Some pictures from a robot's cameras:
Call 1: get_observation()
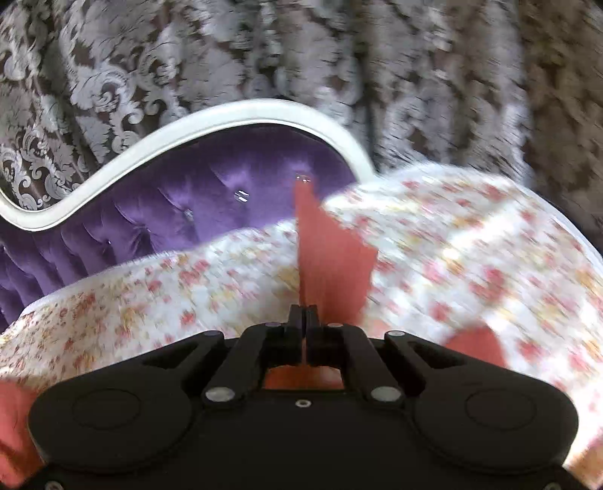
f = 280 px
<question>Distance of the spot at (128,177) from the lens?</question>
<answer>43.8 cm.</answer>
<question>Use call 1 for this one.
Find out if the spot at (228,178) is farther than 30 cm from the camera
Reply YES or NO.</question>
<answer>YES.</answer>
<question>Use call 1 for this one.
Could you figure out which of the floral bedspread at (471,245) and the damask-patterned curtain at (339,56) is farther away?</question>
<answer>The damask-patterned curtain.</answer>
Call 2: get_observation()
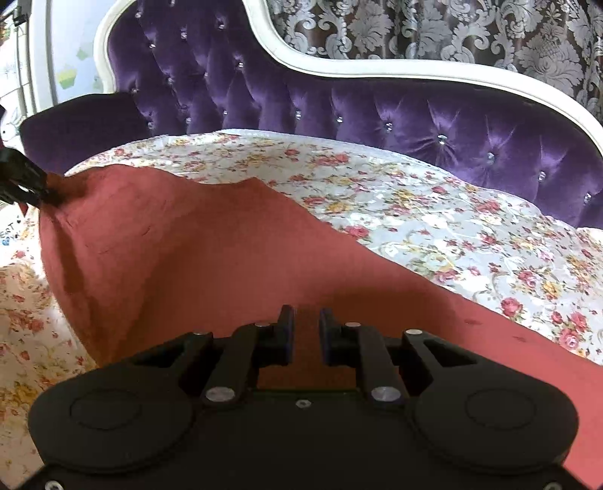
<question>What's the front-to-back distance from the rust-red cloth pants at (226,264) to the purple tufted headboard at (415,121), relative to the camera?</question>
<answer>20.4 cm.</answer>
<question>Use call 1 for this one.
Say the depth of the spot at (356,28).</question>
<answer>39.6 cm.</answer>
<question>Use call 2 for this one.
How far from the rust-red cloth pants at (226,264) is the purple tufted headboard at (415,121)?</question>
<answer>40.6 cm.</answer>
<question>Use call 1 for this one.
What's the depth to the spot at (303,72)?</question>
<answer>42.5 cm.</answer>
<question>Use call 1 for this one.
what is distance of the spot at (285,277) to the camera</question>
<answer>37.3 cm.</answer>
